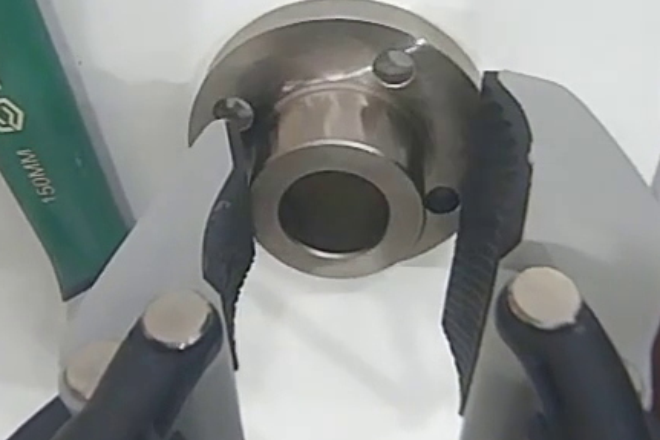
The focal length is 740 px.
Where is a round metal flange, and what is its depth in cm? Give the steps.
Pixel: (359, 98)
Opposite edges: (307, 272), (351, 1)
Size in pixels = √((351 - 307)² + (272 - 1)²) = 275 px
True size ≈ 4.8 cm
Depth = focal length × true size / size in pixels = 740 × 4.8 / 275 = 12.9 cm
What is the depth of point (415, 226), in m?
0.126
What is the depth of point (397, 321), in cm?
16.8
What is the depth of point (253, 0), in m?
0.125
